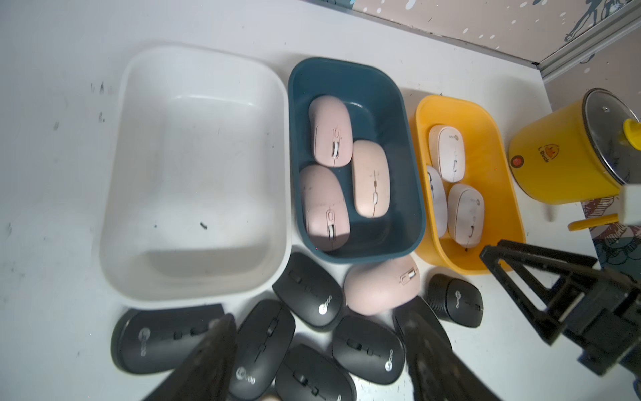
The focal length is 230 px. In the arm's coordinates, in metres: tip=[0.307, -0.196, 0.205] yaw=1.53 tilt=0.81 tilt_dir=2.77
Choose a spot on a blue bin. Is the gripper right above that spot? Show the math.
Blue bin: at (386, 237)
Where the gripper would land: (269, 287)
Error right in the picture: about 0.163 m
Error up in the picture: about 0.059 m
Picture right, in the arm's axes = (cos(yaw), sin(yaw)) = (cos(1.53), sin(1.53)) = (0.041, 0.999)
Picture up, in the arm's axes = (-sin(yaw), cos(yaw)) = (-0.999, 0.041)
Move = error right * picture right + error up * picture up = 0.163 * (0.041, 0.999) + 0.059 * (-0.999, 0.041) = (-0.052, 0.165) m
Target = tip + move = (0.307, -0.196) + (-0.052, 0.165) = (0.255, -0.031) m
Length of the move = sqrt((-0.052)^2 + 0.165^2) = 0.173 m
Lined up (within 0.02 m)? 0.173 >= 0.02, so no
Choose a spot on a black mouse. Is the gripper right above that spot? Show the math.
Black mouse: at (310, 379)
Where the gripper would land: (269, 287)
Error right in the picture: about 0.047 m
Error up in the picture: about -0.087 m
Picture right, in the arm's axes = (cos(yaw), sin(yaw)) = (cos(1.53), sin(1.53)) = (0.041, 0.999)
Picture up, in the arm's axes = (-sin(yaw), cos(yaw)) = (-0.999, 0.041)
Move = error right * picture right + error up * picture up = 0.047 * (0.041, 0.999) + (-0.087) * (-0.999, 0.041) = (0.089, 0.043) m
Target = tip + move = (0.307, -0.196) + (0.089, 0.043) = (0.396, -0.153) m
Length of the move = sqrt(0.089^2 + 0.043^2) = 0.099 m
Lined up (within 0.02 m)? 0.099 >= 0.02, so no
